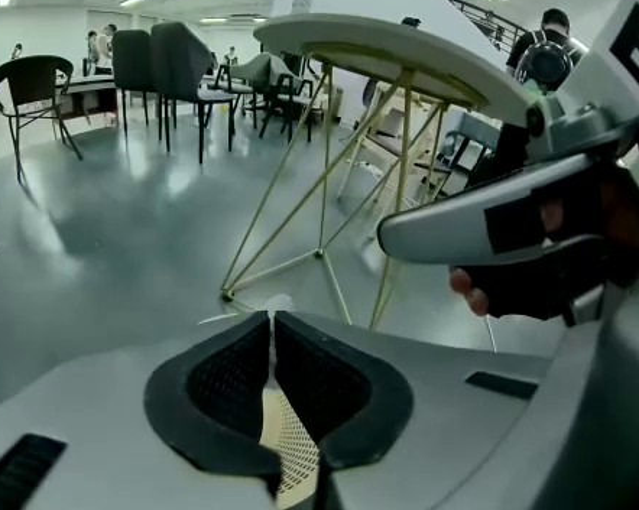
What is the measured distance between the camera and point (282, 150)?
175.7cm

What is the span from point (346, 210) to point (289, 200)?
1.127ft

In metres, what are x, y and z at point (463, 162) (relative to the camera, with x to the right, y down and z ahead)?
(2.944, -1.663, 3.907)

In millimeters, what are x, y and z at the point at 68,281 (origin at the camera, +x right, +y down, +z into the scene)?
(-777, 140, 436)

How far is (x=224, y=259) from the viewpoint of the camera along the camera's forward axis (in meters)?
0.756

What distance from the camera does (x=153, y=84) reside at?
82.4 cm

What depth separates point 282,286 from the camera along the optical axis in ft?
2.510

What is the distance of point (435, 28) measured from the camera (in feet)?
8.173

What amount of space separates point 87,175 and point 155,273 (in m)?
0.901

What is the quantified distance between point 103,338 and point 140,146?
1.450 m

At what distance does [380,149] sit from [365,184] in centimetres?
69.5

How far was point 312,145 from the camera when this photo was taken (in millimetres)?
2143

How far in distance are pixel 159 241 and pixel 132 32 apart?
143.0 centimetres

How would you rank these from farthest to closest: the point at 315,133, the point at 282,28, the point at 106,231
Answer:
the point at 315,133
the point at 106,231
the point at 282,28

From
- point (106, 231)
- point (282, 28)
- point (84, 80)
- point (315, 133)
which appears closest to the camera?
point (282, 28)

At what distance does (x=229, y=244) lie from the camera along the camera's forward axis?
2.656ft

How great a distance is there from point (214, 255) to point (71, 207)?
759 mm

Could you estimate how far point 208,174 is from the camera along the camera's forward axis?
113.3cm

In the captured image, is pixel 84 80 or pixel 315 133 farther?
pixel 315 133

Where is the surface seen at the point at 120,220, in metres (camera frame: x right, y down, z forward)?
(-0.815, -0.106, 0.672)

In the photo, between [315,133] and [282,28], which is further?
[315,133]

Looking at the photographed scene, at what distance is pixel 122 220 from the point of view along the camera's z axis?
0.675 meters

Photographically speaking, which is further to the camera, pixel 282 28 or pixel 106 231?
pixel 106 231
